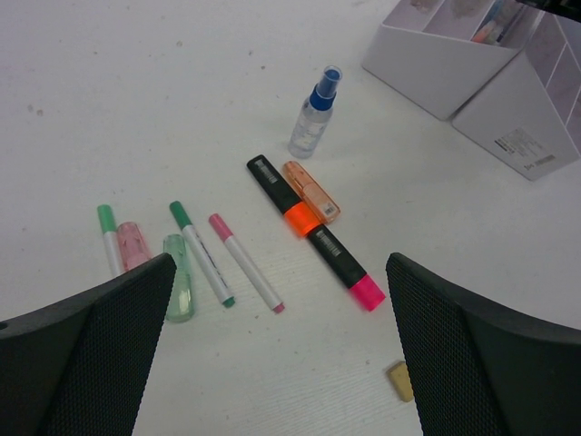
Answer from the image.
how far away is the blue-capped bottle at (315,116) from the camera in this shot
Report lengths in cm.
35.0cm
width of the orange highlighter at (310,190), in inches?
1.0in
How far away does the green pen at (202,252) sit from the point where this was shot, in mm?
357mm
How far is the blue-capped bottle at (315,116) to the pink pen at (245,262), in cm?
16.2cm
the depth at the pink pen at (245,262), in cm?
36.4cm
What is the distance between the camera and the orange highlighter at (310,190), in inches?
15.7in
